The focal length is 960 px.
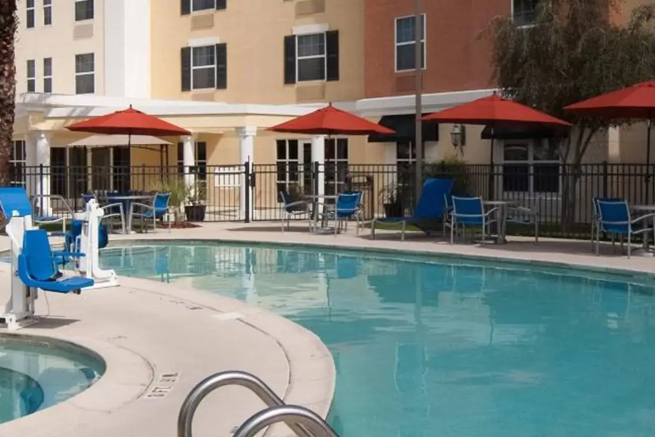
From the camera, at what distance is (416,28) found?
1939 cm

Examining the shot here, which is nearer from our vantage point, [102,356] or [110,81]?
[102,356]

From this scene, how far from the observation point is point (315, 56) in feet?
101

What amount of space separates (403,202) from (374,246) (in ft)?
18.9

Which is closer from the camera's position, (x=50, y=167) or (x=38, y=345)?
(x=38, y=345)

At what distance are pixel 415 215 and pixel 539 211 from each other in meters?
4.64

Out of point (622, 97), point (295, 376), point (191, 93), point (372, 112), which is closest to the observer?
point (295, 376)

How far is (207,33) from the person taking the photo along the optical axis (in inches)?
1318

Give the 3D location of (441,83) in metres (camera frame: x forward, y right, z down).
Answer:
(26.67, 3.19, -3.76)

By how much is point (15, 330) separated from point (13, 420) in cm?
282

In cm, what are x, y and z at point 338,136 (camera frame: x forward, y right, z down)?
(2538, 29, -218)

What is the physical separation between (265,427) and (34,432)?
10.3 feet

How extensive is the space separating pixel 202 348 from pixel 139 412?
6.46 feet

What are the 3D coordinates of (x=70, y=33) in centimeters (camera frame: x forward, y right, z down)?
(3594, -962, -695)

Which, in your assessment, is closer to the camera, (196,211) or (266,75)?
(196,211)

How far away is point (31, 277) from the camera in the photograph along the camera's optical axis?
8.72m

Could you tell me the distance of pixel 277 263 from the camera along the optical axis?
1648 centimetres

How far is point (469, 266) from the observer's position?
15890 mm

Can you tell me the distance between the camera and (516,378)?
7.95m

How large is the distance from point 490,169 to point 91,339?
50.5 ft

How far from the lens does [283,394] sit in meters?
6.52

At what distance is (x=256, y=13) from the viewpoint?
32.1 m

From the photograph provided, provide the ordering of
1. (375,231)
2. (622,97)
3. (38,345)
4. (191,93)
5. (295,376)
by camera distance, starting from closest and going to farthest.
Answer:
(295,376) → (38,345) → (622,97) → (375,231) → (191,93)
